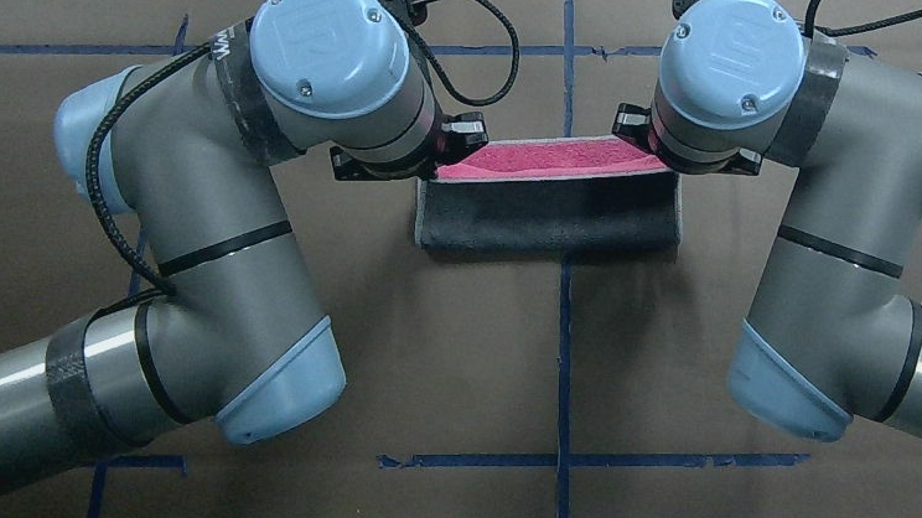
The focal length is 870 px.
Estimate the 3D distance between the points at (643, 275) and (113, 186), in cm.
47.0
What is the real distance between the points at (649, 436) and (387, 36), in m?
0.459
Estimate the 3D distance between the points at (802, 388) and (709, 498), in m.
0.311
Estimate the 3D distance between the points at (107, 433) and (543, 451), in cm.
38.4
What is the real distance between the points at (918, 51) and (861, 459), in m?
0.412
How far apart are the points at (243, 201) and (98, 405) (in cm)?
12.9
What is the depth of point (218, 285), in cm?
47.1
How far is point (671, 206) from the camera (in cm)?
81.6
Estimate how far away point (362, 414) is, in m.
0.768
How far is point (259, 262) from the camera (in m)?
0.479
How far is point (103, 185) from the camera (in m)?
0.479
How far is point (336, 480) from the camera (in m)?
0.747
